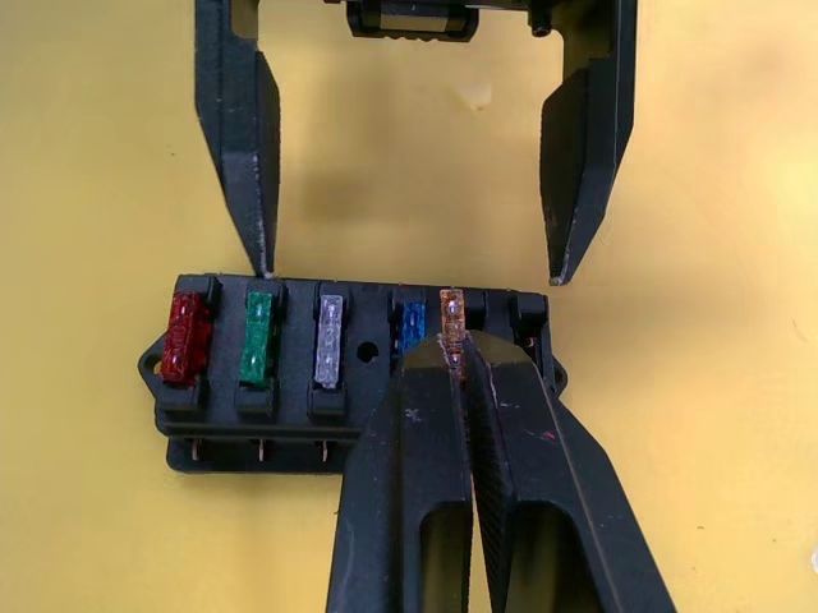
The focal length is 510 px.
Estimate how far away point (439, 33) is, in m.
0.14
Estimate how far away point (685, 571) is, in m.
0.13
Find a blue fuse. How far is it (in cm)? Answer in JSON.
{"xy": [413, 326], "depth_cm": 12.3}
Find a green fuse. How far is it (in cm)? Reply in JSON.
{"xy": [257, 356], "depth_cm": 11.6}
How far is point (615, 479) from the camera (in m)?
0.07
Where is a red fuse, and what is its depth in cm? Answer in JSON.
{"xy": [185, 339], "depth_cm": 11.4}
